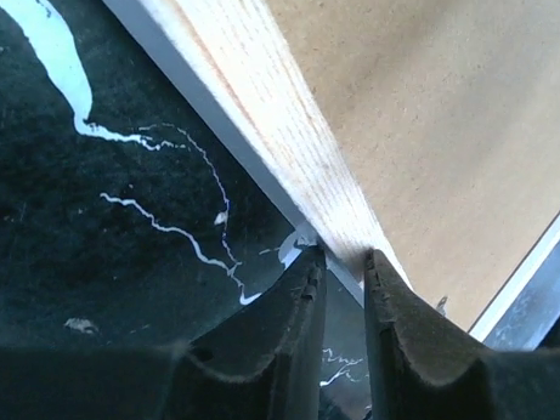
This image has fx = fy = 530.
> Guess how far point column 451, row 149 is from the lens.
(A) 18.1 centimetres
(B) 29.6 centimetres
A
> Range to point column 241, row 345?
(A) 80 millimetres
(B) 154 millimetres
A
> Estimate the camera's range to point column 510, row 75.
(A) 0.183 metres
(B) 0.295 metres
A
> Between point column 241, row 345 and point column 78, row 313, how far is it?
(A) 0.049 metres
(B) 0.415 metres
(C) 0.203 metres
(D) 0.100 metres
A
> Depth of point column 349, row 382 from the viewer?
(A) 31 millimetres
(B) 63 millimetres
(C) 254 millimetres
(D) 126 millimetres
C
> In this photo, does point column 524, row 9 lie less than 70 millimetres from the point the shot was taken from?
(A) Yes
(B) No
B
